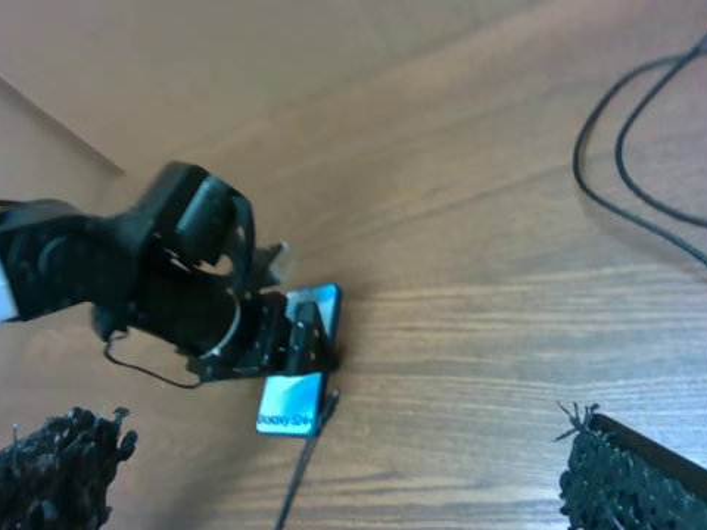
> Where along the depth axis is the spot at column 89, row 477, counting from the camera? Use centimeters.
8.6 centimeters
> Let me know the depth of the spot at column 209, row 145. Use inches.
34.5 inches
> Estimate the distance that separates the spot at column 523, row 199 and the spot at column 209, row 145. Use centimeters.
62.6 centimeters
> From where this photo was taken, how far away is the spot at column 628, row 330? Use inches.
13.5 inches
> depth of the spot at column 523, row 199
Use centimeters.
44.4 centimeters
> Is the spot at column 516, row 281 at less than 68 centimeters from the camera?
yep
